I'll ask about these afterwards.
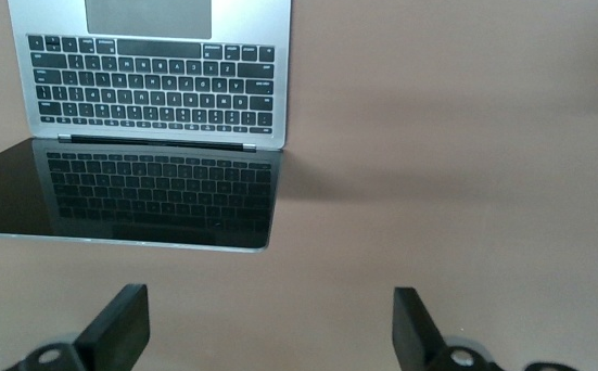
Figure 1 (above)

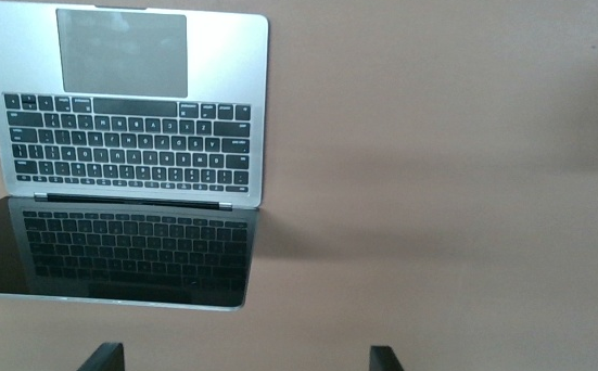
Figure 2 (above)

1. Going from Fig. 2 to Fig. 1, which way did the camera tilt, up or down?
down
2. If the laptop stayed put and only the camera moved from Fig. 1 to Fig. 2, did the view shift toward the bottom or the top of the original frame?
the top
